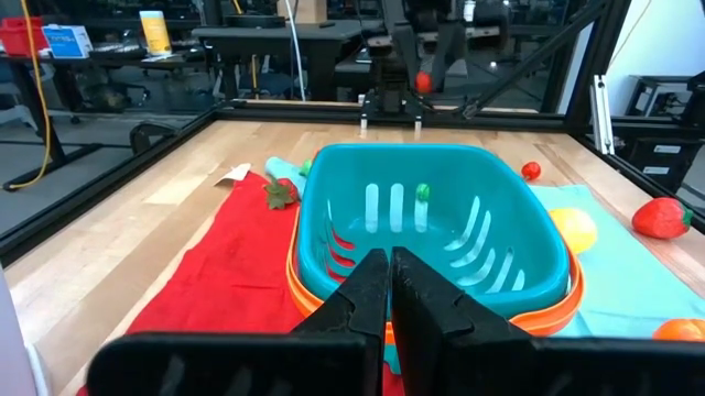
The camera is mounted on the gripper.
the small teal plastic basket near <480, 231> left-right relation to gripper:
right
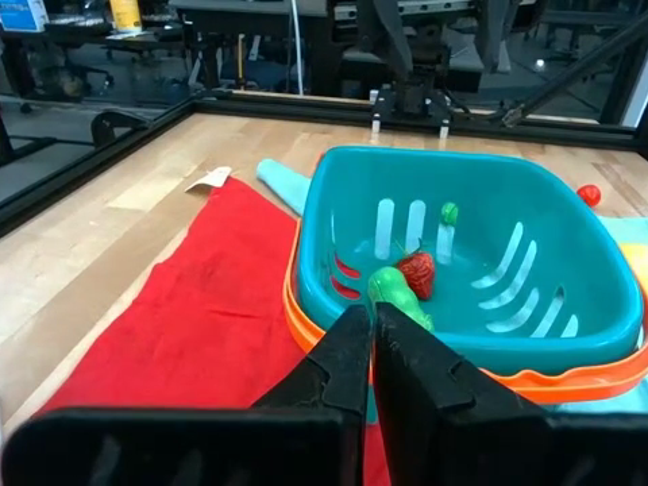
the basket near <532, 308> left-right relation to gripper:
right
